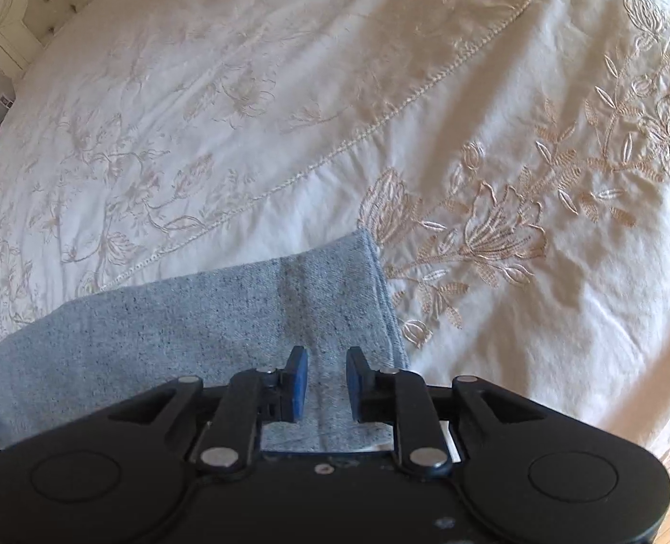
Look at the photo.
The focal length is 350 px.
1. Tell me how far into the scene the spot at pixel (301, 330) sits, measured from the camera. I need it in cm.
approximately 25 cm
2. Tell me how far into the scene the spot at pixel (451, 343) sits, measured from the camera. I need it in cm.
approximately 22 cm
3. Tell me how far into the scene the spot at pixel (51, 181) sits, measured from the camera. I need it in cm.
approximately 47 cm
4. Tell me how far into the scene the spot at pixel (326, 240) sits, measured from the camera. I need it in cm.
approximately 27 cm
5. Tell me how far into the scene the spot at pixel (288, 120) sits, measured from the camera. I need it in cm.
approximately 35 cm
6. Tell me how far into the scene the spot at pixel (571, 191) sits, measured from the camera. I need it in cm.
approximately 18 cm
7. Estimate the distance between the camera and the spot at pixel (130, 302). I need it in cm.
approximately 28 cm
